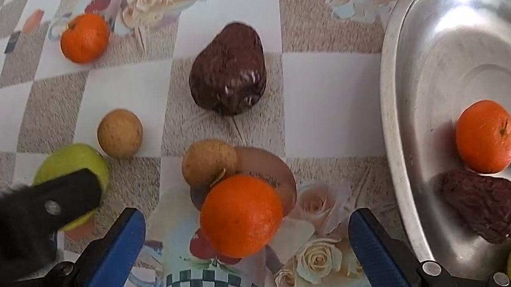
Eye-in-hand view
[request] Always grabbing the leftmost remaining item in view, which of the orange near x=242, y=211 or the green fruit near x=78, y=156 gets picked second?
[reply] the orange
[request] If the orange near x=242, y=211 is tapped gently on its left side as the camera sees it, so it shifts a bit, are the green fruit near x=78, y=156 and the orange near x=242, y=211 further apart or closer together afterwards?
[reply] further apart
